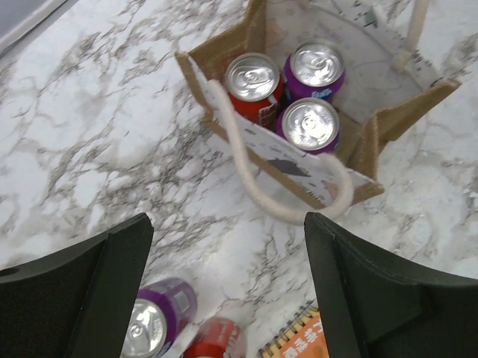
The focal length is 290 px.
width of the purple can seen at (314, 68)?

60 mm

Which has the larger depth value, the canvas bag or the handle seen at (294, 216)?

the canvas bag

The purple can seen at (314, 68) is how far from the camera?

294 mm

